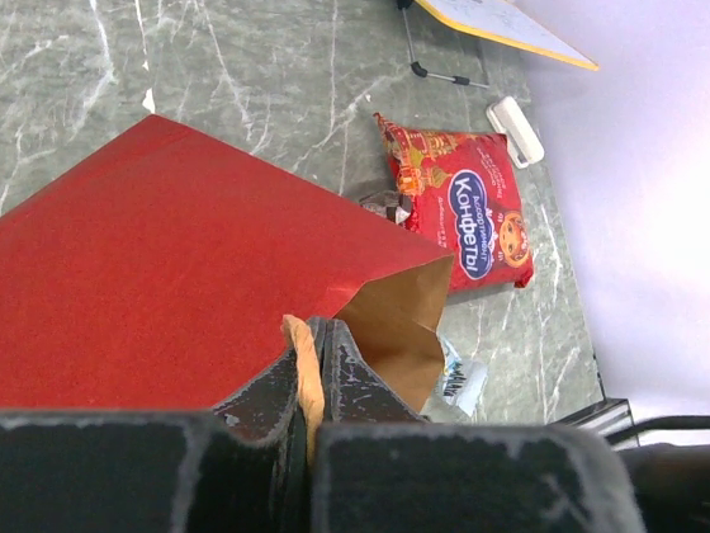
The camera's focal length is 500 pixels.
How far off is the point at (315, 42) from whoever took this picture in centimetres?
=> 58.0
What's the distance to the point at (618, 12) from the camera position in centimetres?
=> 73.2
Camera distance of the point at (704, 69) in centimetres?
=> 65.1
